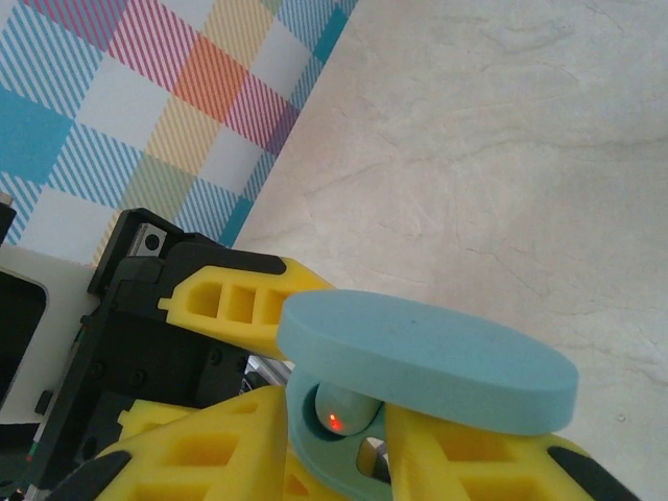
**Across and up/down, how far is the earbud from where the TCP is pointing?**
right 2 millimeters and down 1 millimeter

